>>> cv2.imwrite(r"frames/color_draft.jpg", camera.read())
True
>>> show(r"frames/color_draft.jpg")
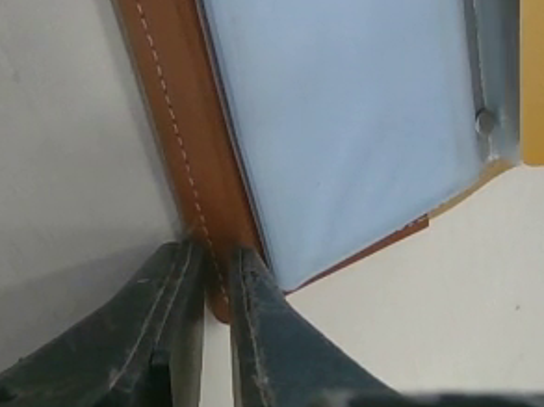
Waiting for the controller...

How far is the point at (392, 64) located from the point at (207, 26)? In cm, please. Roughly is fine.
About 4 cm, straight-line.
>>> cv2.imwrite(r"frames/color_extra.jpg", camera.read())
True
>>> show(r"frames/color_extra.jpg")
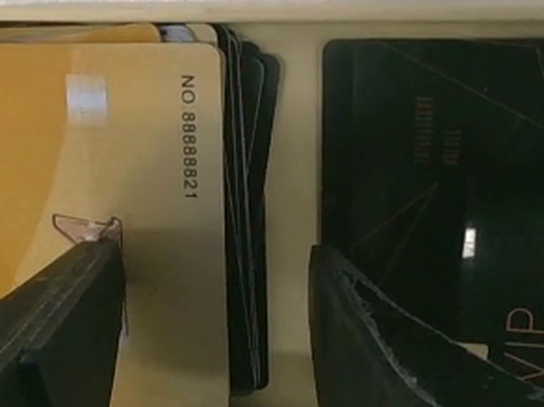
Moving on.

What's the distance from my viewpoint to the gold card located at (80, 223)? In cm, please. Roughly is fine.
Around 15 cm.
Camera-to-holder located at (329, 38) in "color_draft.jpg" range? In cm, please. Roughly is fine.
14 cm or so.
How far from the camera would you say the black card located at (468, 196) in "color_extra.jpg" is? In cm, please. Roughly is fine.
16 cm from the camera.
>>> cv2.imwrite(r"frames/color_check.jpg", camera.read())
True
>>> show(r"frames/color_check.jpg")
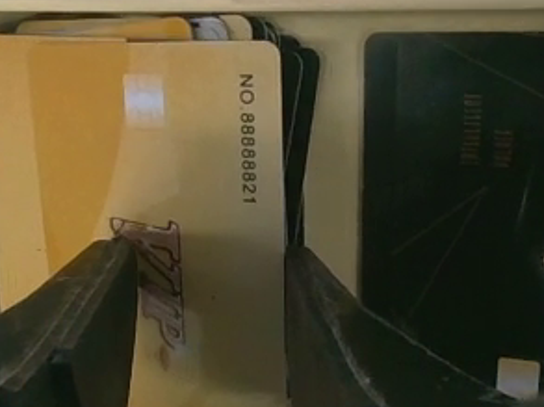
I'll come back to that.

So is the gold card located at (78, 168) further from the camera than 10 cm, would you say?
Yes.
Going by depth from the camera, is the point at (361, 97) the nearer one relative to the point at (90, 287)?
No.
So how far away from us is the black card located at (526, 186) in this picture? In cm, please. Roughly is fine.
Around 15 cm.
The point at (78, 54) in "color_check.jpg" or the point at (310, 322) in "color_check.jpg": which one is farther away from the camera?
The point at (78, 54) in "color_check.jpg".
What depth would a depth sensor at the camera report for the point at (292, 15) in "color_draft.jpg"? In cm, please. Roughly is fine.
13 cm or so.
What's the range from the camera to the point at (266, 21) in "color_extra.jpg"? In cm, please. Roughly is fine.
15 cm or so.
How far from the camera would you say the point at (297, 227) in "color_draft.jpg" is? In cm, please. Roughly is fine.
Roughly 15 cm from the viewpoint.
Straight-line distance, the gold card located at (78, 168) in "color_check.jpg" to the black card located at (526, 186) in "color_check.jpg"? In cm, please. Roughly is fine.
Just about 9 cm.
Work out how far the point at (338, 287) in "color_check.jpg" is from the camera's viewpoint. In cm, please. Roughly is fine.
Close to 12 cm.
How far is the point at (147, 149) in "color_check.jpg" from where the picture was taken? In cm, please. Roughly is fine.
The point at (147, 149) in "color_check.jpg" sits about 14 cm away.
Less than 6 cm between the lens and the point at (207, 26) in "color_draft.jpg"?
No.
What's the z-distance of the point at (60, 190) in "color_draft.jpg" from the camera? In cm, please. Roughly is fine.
The camera is 13 cm from the point at (60, 190) in "color_draft.jpg".
